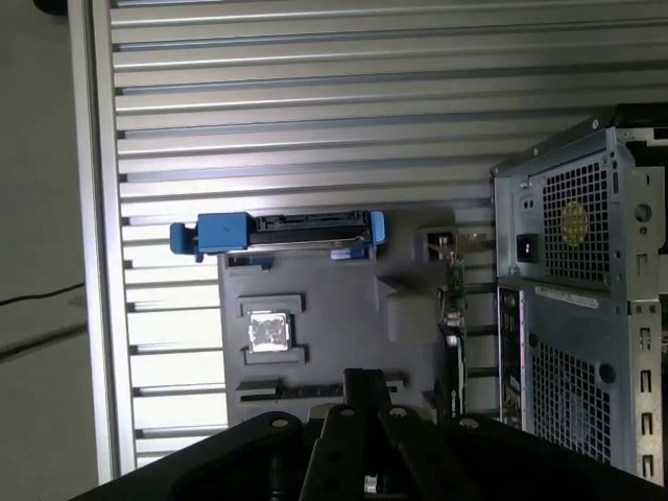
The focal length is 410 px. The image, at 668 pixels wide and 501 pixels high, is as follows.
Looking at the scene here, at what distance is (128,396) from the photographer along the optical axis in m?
0.378

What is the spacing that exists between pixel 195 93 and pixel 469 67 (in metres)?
0.252

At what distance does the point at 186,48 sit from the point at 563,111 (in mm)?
351

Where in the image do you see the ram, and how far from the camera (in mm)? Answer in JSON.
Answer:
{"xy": [304, 392], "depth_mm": 364}

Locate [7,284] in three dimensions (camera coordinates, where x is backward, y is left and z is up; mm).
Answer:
(-1156, 926, -84)

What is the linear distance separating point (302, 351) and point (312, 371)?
24 millimetres

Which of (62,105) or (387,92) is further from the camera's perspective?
(62,105)

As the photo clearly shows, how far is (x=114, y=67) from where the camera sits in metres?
0.375

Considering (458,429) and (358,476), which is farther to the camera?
(458,429)

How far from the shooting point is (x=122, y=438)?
0.380m

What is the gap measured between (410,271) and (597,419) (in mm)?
178

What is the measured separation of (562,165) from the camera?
0.940ft

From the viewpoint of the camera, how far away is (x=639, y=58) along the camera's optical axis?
0.375 meters

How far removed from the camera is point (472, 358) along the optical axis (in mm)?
382

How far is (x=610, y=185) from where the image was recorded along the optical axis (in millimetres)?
219

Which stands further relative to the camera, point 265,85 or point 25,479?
point 25,479

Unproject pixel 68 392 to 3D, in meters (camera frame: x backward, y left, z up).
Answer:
(-1.148, 0.749, -0.389)

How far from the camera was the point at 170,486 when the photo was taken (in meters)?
0.080
